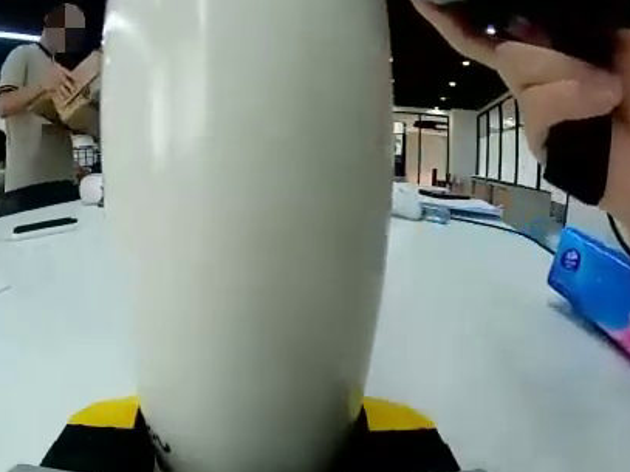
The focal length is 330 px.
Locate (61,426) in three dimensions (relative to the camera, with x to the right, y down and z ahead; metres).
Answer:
(-0.101, 0.078, 0.086)

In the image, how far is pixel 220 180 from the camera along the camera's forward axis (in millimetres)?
49

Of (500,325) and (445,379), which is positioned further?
(500,325)

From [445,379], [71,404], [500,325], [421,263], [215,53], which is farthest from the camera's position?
[421,263]

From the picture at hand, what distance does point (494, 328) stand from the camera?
188 millimetres

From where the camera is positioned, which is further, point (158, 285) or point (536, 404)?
point (536, 404)

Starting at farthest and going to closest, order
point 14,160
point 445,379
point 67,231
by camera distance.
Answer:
1. point 14,160
2. point 67,231
3. point 445,379

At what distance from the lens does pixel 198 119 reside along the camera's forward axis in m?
0.047

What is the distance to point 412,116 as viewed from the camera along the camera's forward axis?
4.908 meters

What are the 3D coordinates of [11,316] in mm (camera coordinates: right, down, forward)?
(-220, 57, 157)

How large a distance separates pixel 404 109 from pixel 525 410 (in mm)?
5381

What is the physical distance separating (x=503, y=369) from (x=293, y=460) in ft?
0.439

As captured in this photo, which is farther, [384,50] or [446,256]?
[446,256]

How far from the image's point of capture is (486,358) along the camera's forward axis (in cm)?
15.5

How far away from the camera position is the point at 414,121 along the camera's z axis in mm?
4921

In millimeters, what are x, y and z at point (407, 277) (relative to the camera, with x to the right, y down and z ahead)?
(83, 36, 281)

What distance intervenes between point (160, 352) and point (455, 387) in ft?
0.440

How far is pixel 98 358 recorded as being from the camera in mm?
137

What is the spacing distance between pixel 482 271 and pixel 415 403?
8.55 inches

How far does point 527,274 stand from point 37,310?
17.57 inches

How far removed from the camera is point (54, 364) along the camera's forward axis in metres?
0.123

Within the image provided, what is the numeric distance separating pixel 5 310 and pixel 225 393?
244 mm

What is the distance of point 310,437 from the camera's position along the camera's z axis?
0.066m
